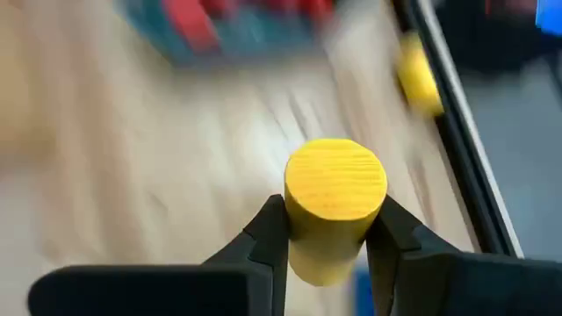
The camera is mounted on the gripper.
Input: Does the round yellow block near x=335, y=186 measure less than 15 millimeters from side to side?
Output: No.
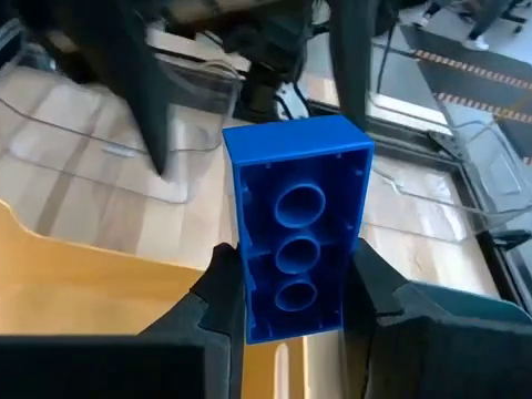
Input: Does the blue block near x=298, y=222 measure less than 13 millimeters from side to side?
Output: No.
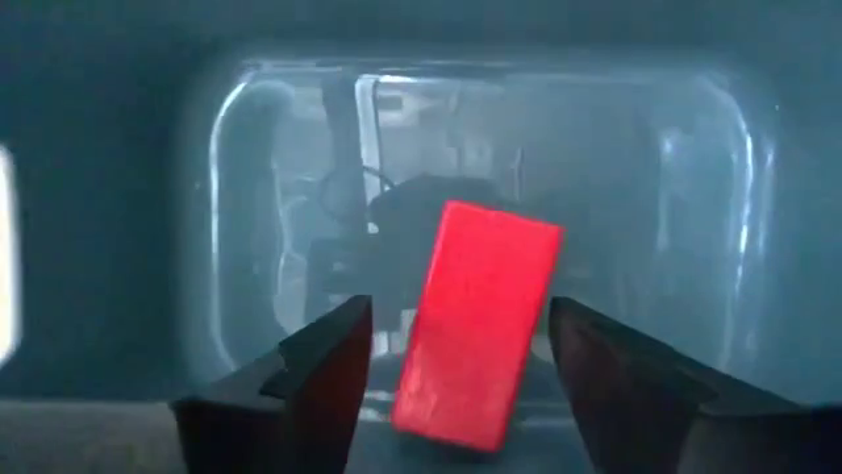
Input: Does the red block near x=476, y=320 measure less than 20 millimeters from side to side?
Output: No.
